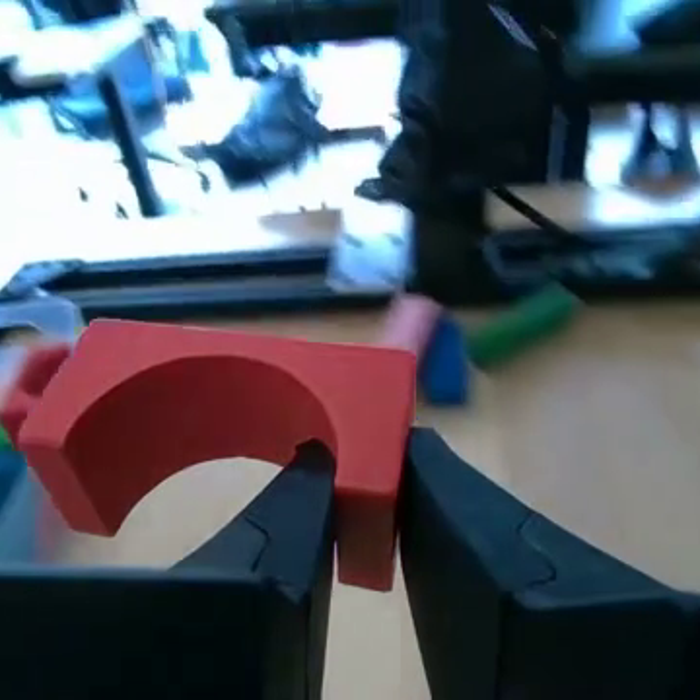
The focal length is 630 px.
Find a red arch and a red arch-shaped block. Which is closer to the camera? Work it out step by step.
Red arch: at (368, 510), depth: about 8.8 cm
Red arch-shaped block: at (220, 417), depth: about 11.4 cm
Compare the depths: 8.8 < 11.4
Closer: red arch
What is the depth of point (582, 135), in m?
0.65
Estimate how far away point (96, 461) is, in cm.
10.3
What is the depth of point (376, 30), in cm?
70.3
